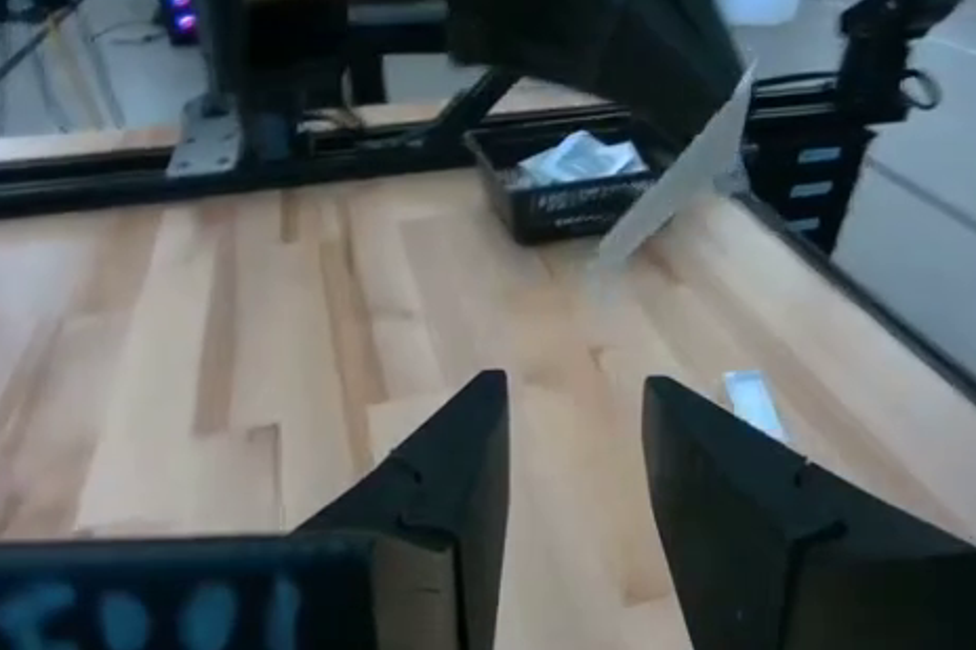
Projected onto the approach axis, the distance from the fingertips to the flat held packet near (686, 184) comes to 0.08 m.
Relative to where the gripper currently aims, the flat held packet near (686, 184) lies 0.03 m to the right and 0.02 m up.
